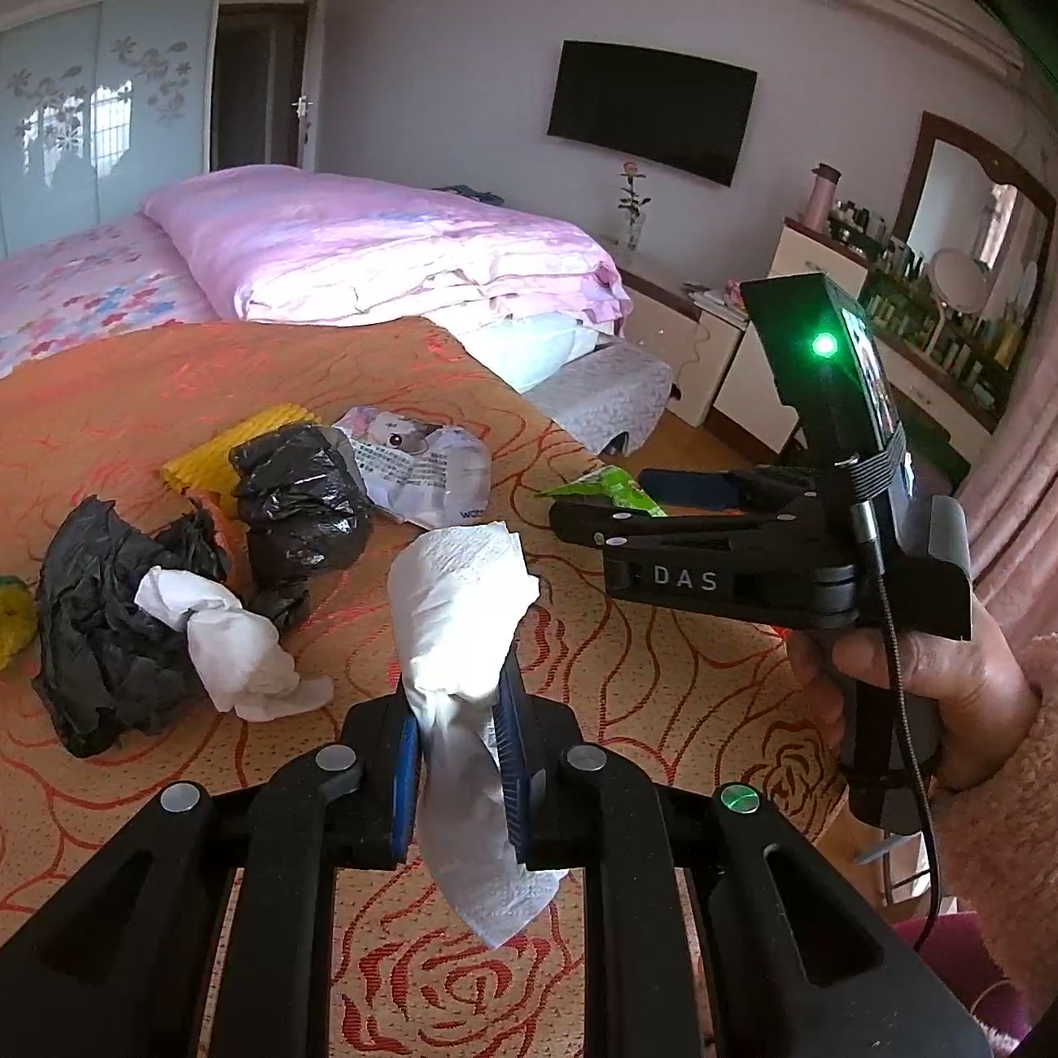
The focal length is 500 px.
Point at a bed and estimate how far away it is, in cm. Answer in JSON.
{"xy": [374, 245], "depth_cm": 64.0}
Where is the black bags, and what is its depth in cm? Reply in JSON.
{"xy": [293, 505], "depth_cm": 16.4}
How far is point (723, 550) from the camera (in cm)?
13.1
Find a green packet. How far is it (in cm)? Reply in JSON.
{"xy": [606, 489], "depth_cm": 23.2}
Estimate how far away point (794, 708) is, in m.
0.178
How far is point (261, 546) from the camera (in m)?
0.166
